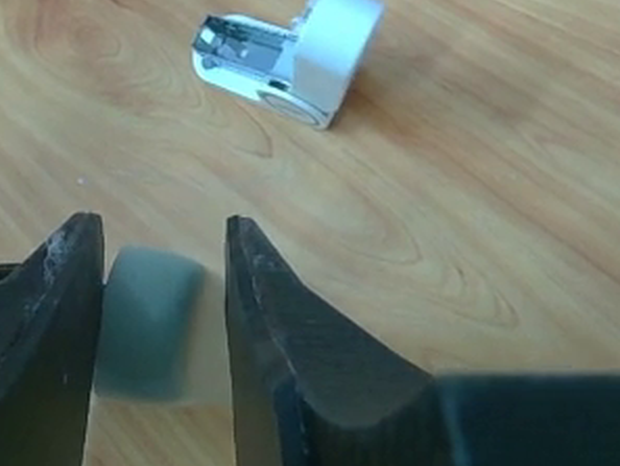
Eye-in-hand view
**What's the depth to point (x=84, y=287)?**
13.0 cm

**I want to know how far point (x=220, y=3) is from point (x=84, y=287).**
19.7 cm

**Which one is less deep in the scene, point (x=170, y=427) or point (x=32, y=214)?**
Point (x=170, y=427)

